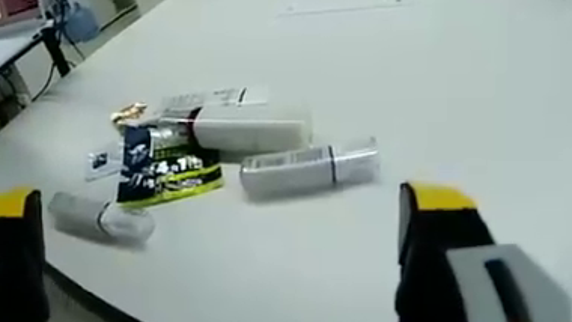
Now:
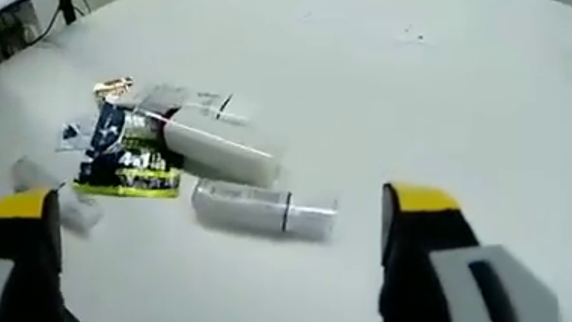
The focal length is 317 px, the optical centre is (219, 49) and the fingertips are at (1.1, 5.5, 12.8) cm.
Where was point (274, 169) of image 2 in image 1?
[307, 132]
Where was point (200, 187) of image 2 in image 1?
[244, 167]
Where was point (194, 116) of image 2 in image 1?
[218, 110]
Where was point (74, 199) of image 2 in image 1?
[123, 216]
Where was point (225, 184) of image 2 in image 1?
[266, 156]
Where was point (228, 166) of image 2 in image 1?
[263, 142]
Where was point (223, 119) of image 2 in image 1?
[245, 106]
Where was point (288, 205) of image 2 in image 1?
[332, 157]
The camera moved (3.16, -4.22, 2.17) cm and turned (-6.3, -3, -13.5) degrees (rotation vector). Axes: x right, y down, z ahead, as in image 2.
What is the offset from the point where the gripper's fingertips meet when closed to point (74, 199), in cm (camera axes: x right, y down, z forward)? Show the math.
Match in image 1: (123, 216)
Lens distortion: too large to triangulate
Estimated depth ≈ 24.9 cm
Right of the camera ≈ -13.6 cm
Down from the camera ≈ 14.0 cm
From the fingertips = (right, down, depth) − fingertips = (-13.6, 14.0, 24.9) − (1.1, 5.5, 12.8) = (-14.7, 8.5, 12.1) cm
Is that point where the fingertips would close? no
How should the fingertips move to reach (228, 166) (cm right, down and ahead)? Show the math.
Match in image 1: (263, 142)
Lens distortion: small
Without the rotation = (263, 142) rotated by (6.3, 3, 13.5) degrees = (260, 115)
Shift in y = 115 − 166 = -51 px
Pixels from centre = 115 − 49 = 66 px
Depth = (focal length × move down − pixels from centre × move ahead) ÷ shift = (317 × (-4.22) − 66 × 2.17) ÷ (-51) = (-1337.74 − 143.22) ÷ (-51) = -1480.96 ÷ (-51) = 29.0 cm
Right of the camera ≈ 0.8 cm
Down from the camera ≈ 11.2 cm
From the fingertips = (right, down, depth) − fingertips = (0.8, 11.2, 29.0) − (1.1, 5.5, 12.8) = (-0.3, 5.7, 16.2) cm
Is that point where the fingertips would close? no
